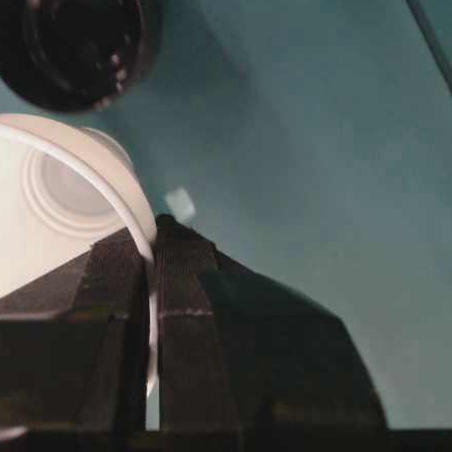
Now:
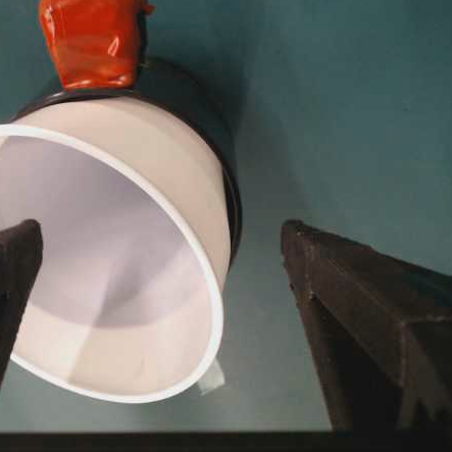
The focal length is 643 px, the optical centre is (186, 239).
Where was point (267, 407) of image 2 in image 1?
[232, 230]
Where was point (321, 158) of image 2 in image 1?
[229, 17]
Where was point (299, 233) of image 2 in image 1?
on the gripper
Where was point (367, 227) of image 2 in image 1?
[273, 64]
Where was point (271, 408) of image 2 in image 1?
[235, 230]
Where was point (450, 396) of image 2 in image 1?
on the gripper
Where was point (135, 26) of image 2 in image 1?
out of view
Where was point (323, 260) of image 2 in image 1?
on the gripper
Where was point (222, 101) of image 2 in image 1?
out of view
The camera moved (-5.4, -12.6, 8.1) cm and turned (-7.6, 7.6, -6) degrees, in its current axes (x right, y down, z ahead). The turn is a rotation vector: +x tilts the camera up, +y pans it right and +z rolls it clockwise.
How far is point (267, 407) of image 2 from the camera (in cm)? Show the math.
In image 1: (232, 230)
Lens distortion: small
Corrected for the turn = (232, 230) rotated by (7.6, -7.6, 6) degrees = (152, 145)
Shift in y = 145 − 407 = -262 px
Pixels from centre = 145 − 239 = -94 px
Depth = (focal length × move down − pixels from centre × move ahead) / shift = (643 × (-12.6) − (-94) × 8.1) / (-262) = (-8101.8 − (-761.4)) / (-262) = -7340.4 / (-262) = 28.0 cm
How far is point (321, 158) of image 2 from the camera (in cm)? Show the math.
In image 1: (229, 17)
Lens distortion: small
Corrected for the turn = (229, 17) rotated by (7.6, -7.6, 6) degrees = (173, -81)
Shift in y = -81 − 158 = -239 px
Pixels from centre = -81 − 239 = -320 px
Depth = (focal length × move down − pixels from centre × move ahead) / shift = (643 × (-12.6) − (-320) × 8.1) / (-239) = (-8101.8 − (-2592)) / (-239) = -5509.8 / (-239) = 23.1 cm
